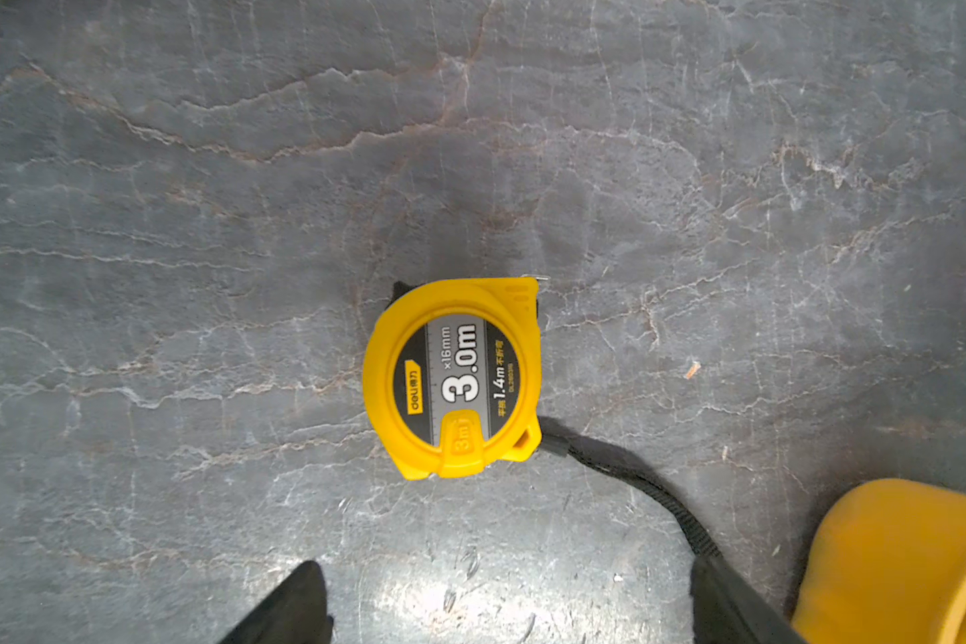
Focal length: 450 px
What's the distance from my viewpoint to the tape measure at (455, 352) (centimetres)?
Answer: 14.0 cm.
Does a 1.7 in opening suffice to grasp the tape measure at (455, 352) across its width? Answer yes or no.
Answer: No.
